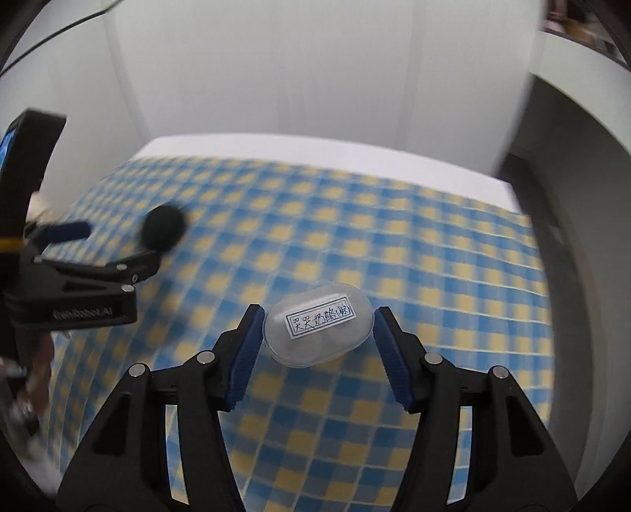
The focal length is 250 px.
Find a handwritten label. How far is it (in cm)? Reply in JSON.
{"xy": [336, 312], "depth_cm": 12.2}
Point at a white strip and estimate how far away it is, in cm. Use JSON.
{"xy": [362, 158], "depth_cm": 24.7}
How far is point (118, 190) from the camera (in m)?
0.245
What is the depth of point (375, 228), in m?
0.190
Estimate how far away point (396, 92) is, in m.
0.678
